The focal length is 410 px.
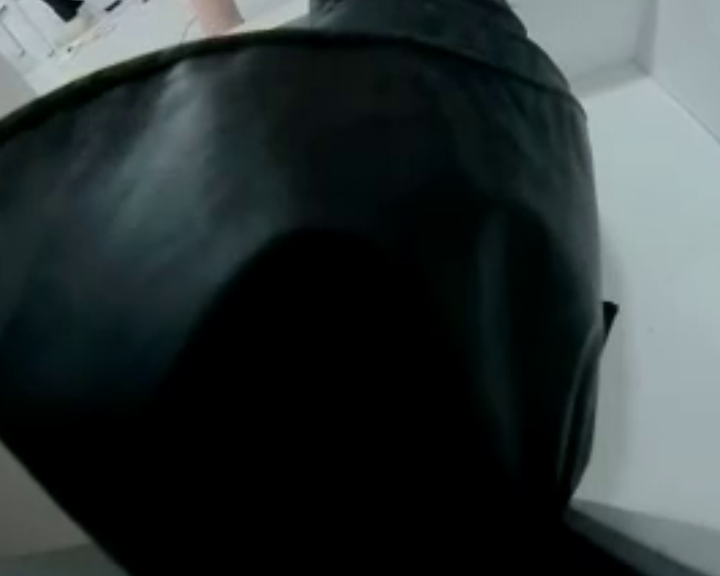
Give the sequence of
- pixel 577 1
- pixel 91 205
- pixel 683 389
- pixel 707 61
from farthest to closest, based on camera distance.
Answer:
pixel 577 1 → pixel 707 61 → pixel 683 389 → pixel 91 205

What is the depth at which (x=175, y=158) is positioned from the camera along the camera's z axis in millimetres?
67

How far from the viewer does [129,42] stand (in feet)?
6.30

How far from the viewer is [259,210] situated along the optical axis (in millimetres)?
67

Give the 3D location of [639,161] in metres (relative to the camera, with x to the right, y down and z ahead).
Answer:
(0.123, -0.058, 0.154)

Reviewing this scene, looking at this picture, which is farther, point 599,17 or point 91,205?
point 599,17

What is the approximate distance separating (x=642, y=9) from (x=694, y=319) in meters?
0.17

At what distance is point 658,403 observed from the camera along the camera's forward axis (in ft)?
0.38

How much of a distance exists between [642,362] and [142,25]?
2707mm

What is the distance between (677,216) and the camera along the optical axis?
0.14 metres

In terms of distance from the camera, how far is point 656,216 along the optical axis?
5.61 inches

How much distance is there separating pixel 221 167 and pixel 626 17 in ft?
0.76

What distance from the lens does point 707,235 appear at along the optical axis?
13.1 centimetres

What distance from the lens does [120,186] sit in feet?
0.22

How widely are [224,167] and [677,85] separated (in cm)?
22.2

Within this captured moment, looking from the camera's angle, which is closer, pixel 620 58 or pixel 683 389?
pixel 683 389

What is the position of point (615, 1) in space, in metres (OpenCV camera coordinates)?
(0.127, -0.153, 0.165)

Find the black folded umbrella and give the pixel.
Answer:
[283, 343]
